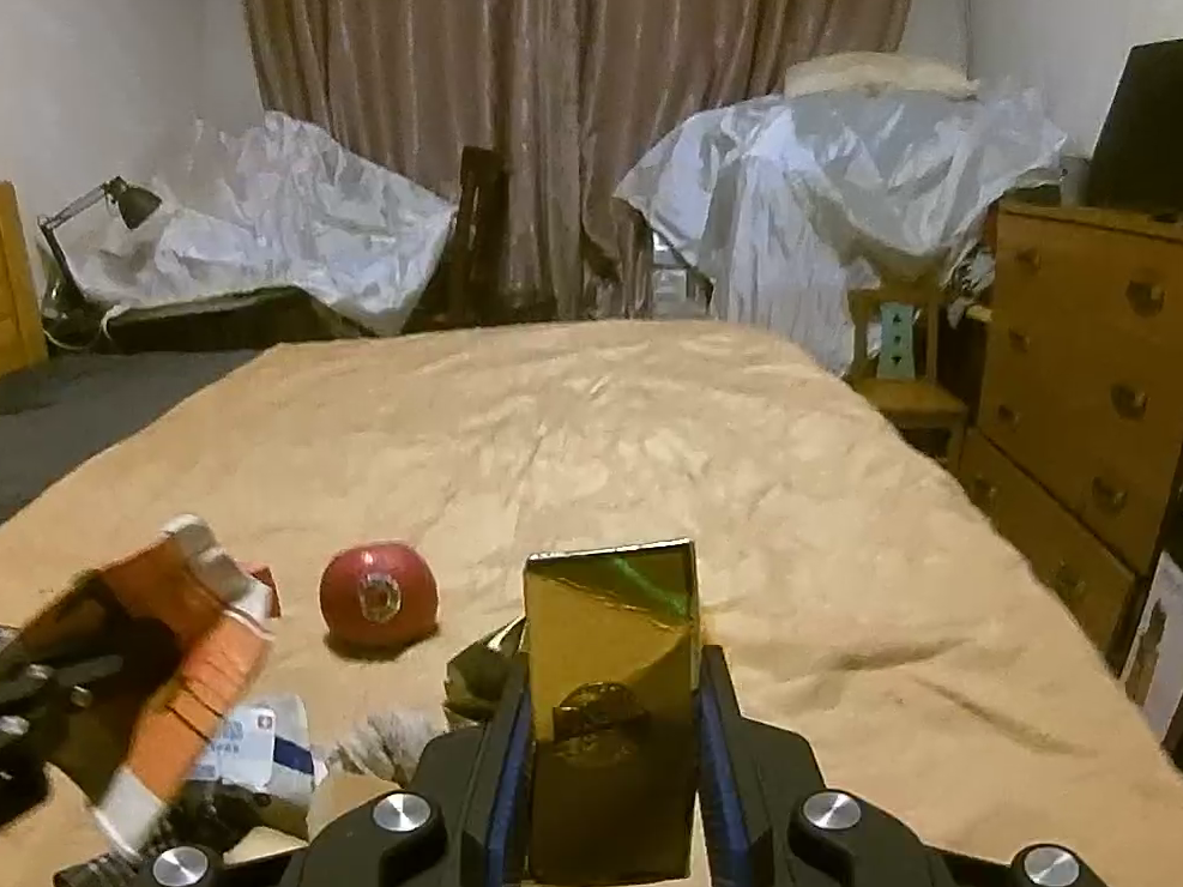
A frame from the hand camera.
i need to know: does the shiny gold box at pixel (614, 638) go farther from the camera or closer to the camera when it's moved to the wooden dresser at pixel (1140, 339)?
Farther.
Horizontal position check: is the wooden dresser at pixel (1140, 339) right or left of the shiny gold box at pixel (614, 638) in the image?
Right.
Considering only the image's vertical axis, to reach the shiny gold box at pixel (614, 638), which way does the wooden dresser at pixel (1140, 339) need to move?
Down.
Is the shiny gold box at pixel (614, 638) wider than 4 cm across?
No.
